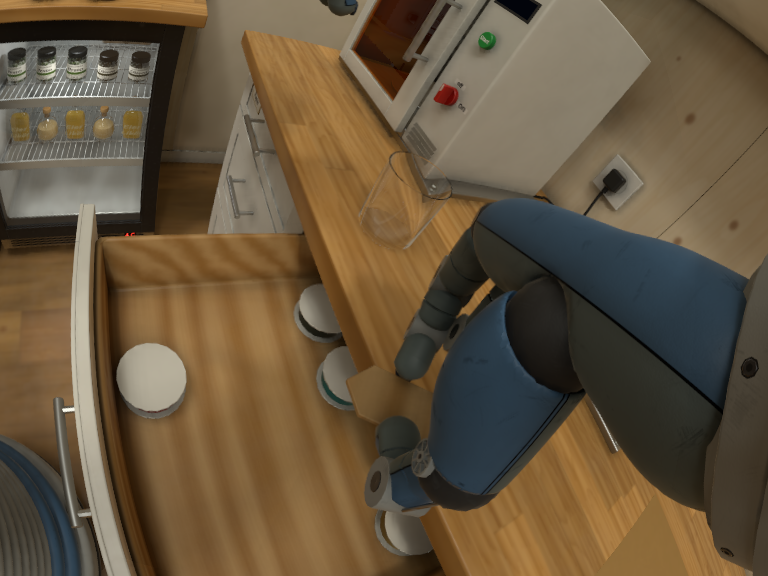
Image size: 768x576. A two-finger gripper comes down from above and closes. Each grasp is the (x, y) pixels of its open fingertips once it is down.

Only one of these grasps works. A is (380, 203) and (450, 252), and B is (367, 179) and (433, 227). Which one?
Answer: B

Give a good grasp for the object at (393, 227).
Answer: [[367, 181], [436, 227]]

